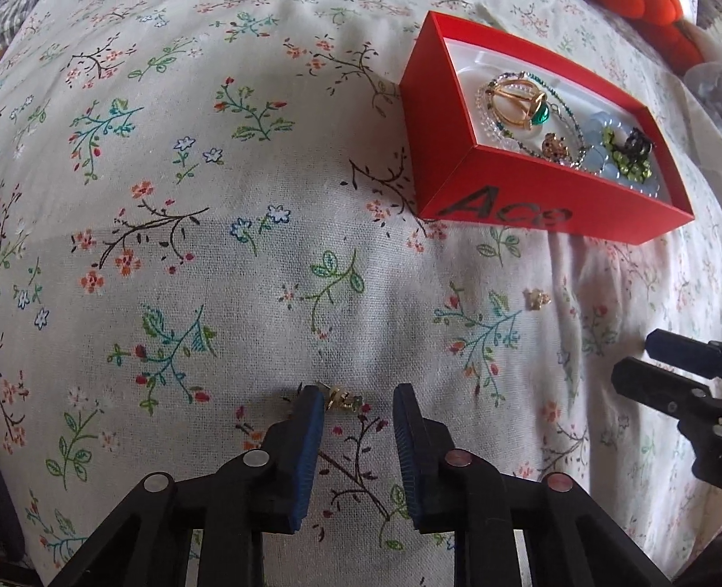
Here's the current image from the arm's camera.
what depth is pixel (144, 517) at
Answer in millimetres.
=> Around 48 millimetres.
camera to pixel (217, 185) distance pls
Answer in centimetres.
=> Around 12 centimetres.
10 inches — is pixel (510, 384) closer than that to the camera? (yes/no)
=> Yes.
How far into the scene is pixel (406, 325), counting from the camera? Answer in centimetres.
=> Around 13 centimetres.
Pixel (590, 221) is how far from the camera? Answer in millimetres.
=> Around 143 millimetres.
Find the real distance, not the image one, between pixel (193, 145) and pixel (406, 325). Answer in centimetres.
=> Around 12 centimetres.
